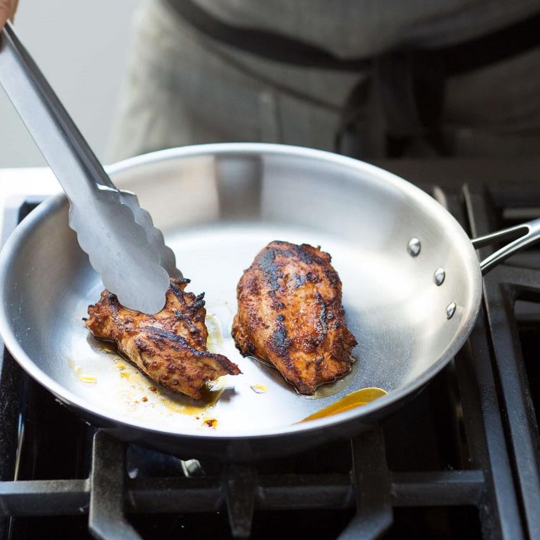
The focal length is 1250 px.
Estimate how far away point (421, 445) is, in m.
0.757
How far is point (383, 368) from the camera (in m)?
0.752
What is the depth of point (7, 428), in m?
0.711
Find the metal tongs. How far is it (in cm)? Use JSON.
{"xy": [88, 187], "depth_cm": 76.8}
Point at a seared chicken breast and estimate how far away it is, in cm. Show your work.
Position in the image: (162, 339)
Edge pixels: (90, 305), (236, 374)
Span in the image = √((236 - 90)² + (374 - 305)²) = 161 px
Physical span ≈ 9.6 cm
Distance = focal length · physical span / span in the image = 1250 · 9.6 / 161 = 74.5 cm
